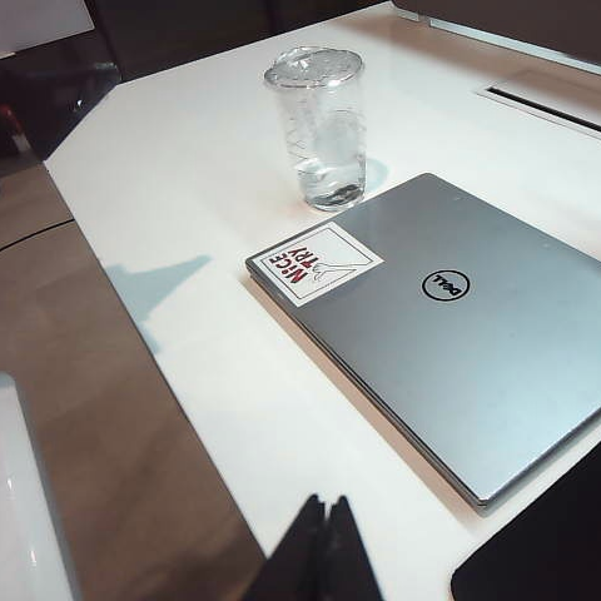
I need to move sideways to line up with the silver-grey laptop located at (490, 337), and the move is 3 inches right.
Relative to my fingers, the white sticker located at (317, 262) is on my left.
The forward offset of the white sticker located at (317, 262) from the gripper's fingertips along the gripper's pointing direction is 16 inches.
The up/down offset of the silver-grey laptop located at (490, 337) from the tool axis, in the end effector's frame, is 7 inches down.
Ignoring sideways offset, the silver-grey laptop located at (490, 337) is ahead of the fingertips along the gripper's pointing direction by 12 inches.
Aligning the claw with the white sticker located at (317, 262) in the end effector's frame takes 2 inches left and 7 inches down.
